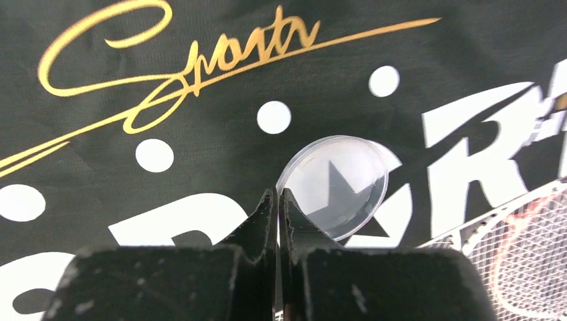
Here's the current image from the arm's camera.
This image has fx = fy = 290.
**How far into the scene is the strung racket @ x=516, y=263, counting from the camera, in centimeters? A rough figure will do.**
It's 31 cm away.

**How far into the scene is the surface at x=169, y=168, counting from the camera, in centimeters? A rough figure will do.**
It's 16 cm away.

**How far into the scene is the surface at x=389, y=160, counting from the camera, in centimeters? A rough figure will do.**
It's 18 cm away.

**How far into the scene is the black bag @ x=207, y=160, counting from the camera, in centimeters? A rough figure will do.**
It's 16 cm away.

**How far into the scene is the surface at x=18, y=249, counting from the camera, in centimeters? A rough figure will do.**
It's 15 cm away.

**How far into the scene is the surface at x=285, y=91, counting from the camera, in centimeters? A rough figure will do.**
It's 15 cm away.

